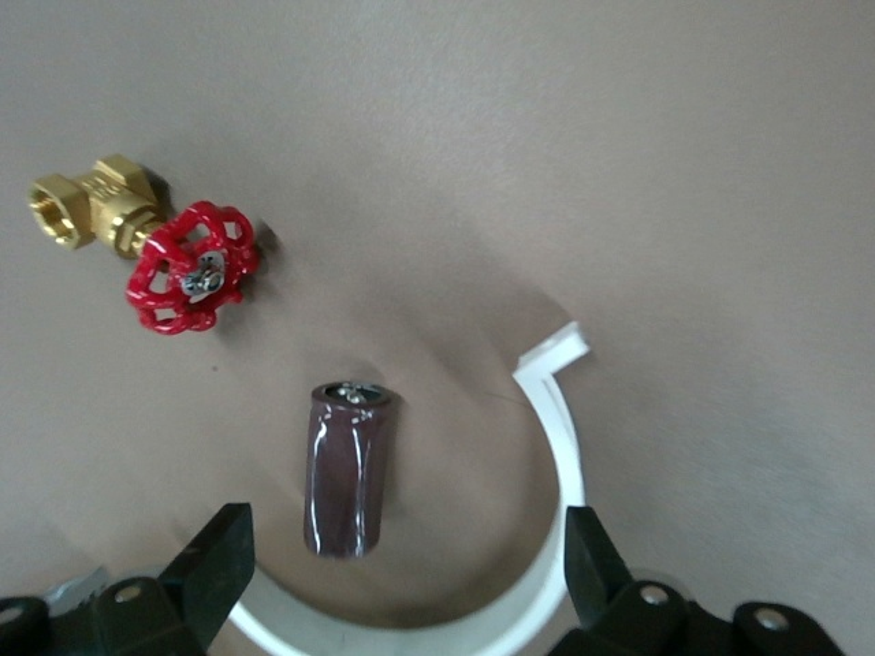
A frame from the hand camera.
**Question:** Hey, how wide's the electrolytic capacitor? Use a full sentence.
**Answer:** The breadth of the electrolytic capacitor is about 3.0 centimeters.

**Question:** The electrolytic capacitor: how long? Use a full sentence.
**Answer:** The actual length of the electrolytic capacitor is close to 6.6 centimeters.

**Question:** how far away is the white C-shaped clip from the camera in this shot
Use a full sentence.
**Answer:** The range from the camera to the white C-shaped clip is 17.9 centimeters.

